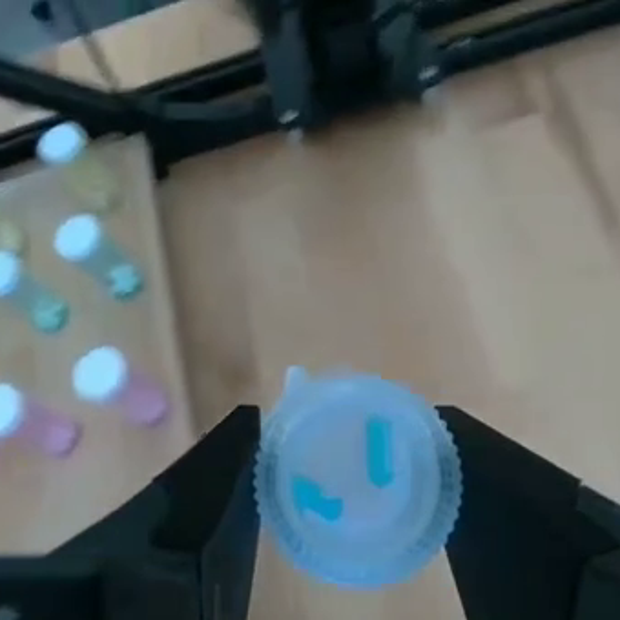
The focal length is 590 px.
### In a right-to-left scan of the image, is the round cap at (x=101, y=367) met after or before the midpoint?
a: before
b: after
b

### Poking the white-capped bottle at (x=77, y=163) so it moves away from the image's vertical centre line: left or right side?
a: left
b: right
b

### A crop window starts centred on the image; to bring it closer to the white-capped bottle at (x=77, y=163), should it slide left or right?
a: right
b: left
b

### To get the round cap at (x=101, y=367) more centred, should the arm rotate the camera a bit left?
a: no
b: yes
b

